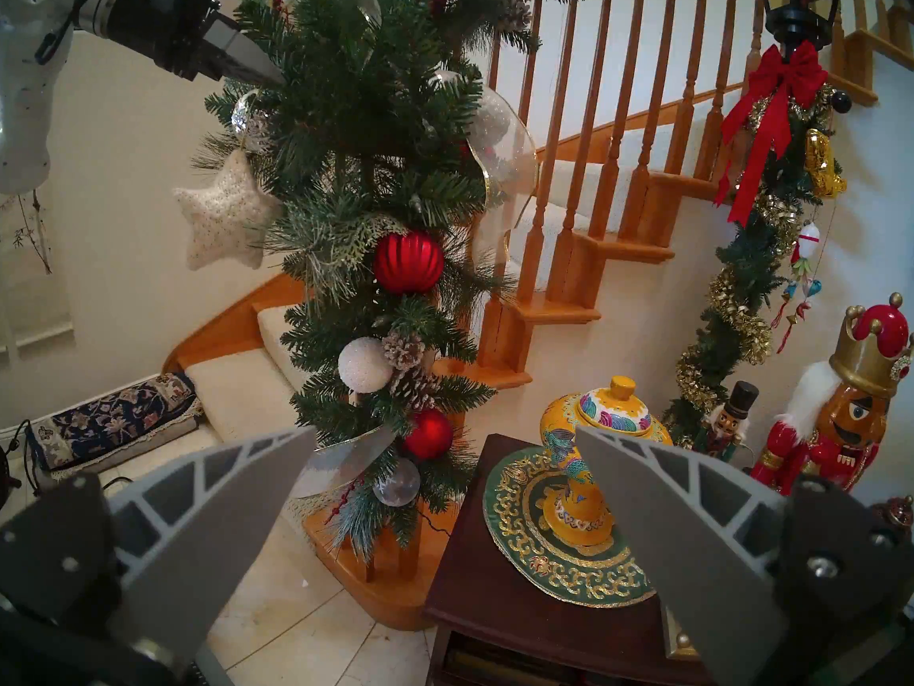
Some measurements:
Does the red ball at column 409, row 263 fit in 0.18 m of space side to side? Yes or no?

yes

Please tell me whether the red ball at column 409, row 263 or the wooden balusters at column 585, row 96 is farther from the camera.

the wooden balusters

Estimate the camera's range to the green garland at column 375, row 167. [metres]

0.416 m

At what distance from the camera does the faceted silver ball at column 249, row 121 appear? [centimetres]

40.5 cm

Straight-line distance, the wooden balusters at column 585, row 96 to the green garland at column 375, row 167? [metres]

0.750 m

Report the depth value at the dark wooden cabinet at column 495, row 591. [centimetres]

38.9 cm

